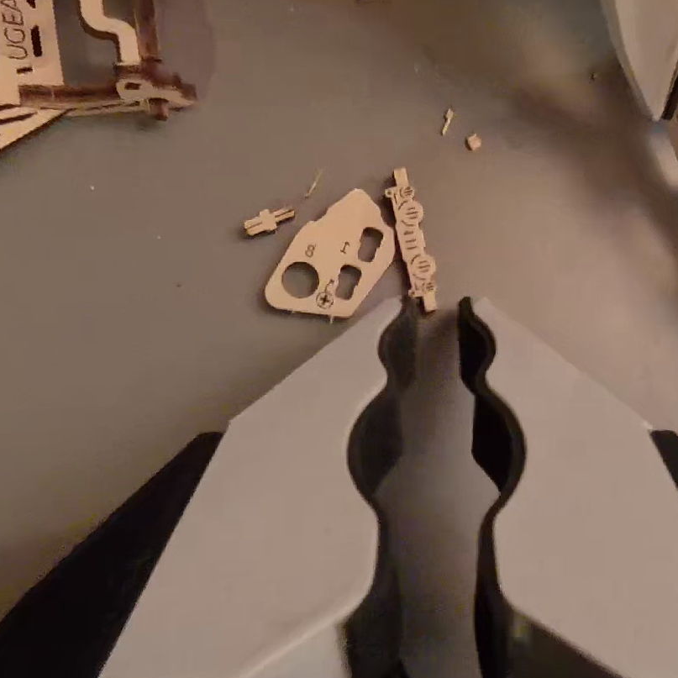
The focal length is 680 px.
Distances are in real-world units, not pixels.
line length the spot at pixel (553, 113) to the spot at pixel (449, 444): 0.083 m.
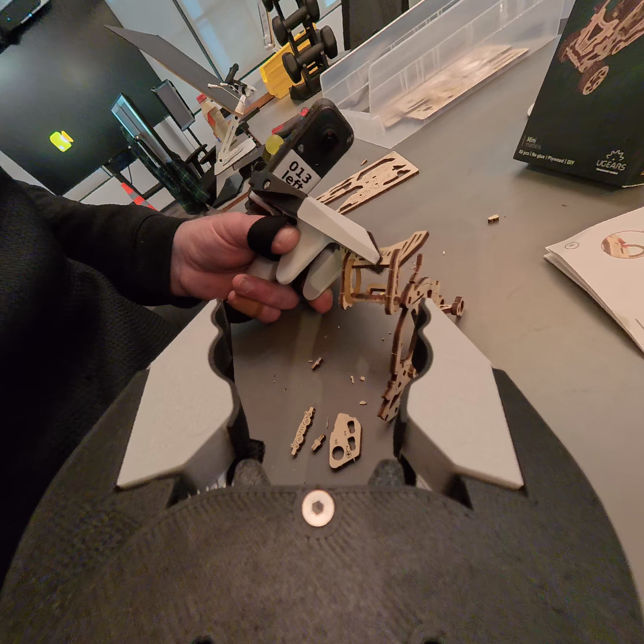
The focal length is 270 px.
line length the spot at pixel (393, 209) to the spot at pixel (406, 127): 0.182 m.
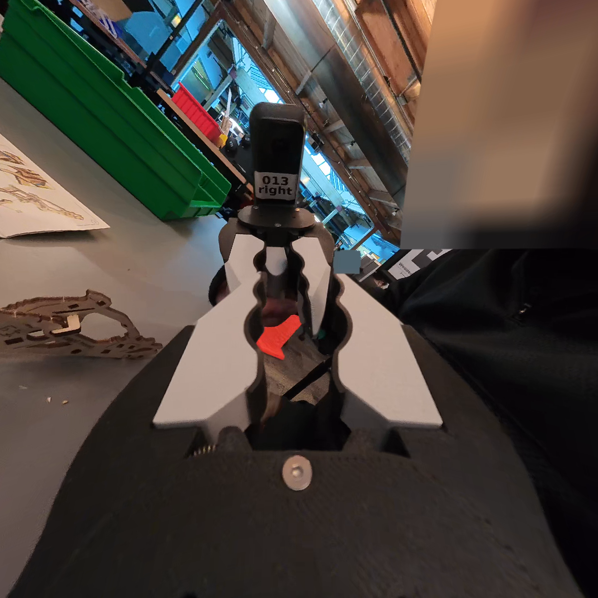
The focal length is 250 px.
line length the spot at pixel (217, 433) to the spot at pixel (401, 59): 4.746 m.
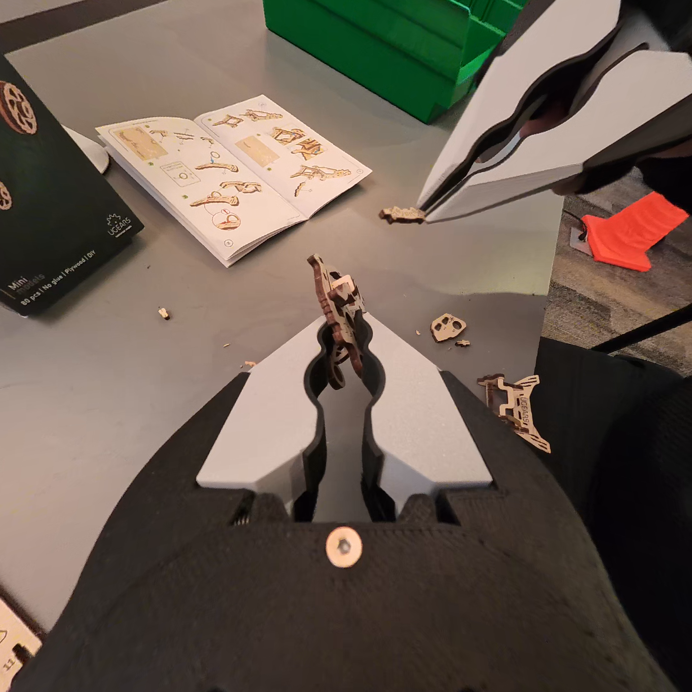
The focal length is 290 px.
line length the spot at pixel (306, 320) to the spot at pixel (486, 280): 0.173 m.
